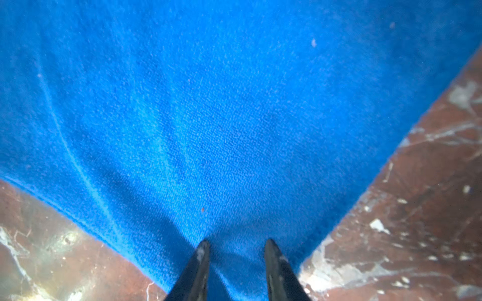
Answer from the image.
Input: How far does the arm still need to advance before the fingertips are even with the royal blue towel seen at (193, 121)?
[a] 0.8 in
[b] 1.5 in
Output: [a] 0.8 in
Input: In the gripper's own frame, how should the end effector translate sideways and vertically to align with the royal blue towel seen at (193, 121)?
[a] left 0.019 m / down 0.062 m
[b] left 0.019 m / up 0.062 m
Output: [b] left 0.019 m / up 0.062 m
